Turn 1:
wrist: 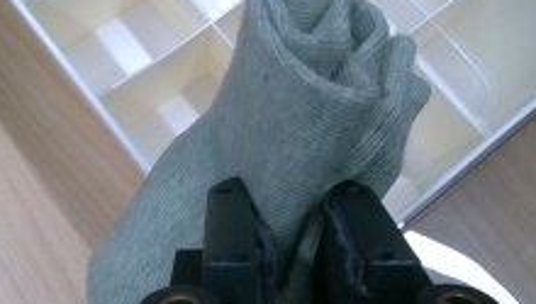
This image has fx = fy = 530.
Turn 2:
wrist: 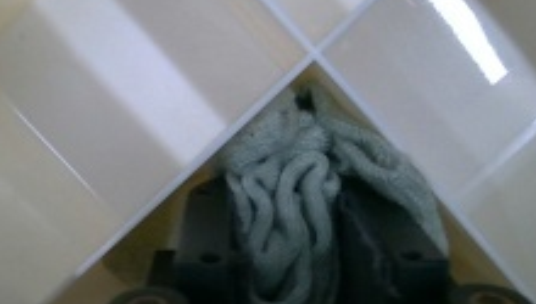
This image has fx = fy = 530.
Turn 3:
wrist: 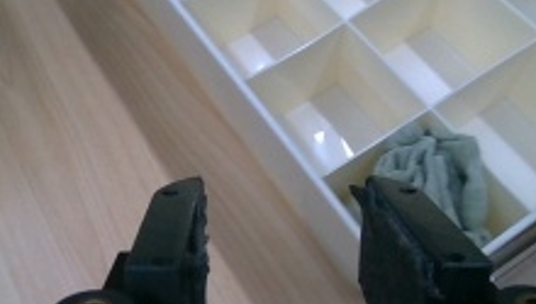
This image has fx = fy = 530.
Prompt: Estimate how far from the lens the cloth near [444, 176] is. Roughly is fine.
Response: ~22 centimeters

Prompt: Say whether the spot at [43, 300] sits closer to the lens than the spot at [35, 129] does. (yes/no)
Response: yes

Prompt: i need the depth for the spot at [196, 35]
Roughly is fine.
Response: ~21 centimeters

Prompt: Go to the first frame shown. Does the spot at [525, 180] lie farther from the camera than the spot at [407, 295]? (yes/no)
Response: yes

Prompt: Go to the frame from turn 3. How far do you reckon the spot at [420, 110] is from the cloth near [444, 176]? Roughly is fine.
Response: ~3 centimeters

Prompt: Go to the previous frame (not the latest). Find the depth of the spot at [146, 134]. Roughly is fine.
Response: ~13 centimeters

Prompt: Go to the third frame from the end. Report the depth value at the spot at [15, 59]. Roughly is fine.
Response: ~28 centimeters

